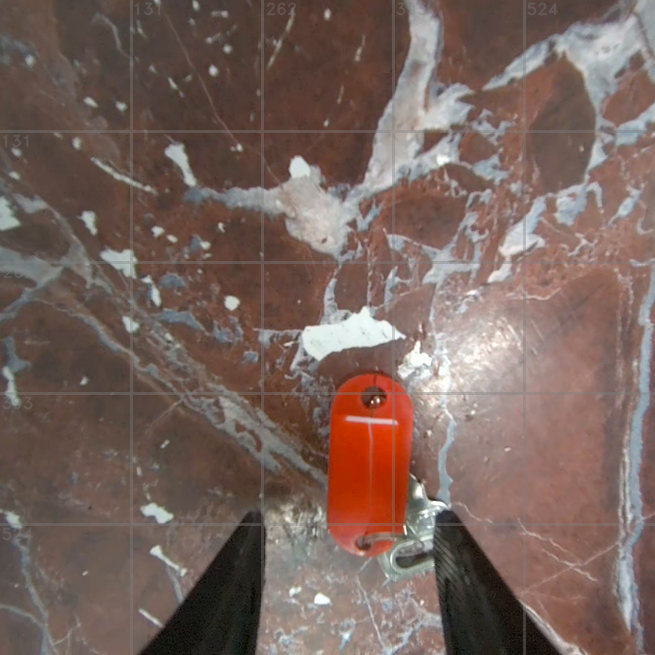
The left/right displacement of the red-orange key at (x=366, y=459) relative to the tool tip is 0.5 cm to the right.
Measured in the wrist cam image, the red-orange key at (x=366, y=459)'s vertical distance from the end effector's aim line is 1.3 cm up.
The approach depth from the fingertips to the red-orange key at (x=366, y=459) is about 1.2 cm.
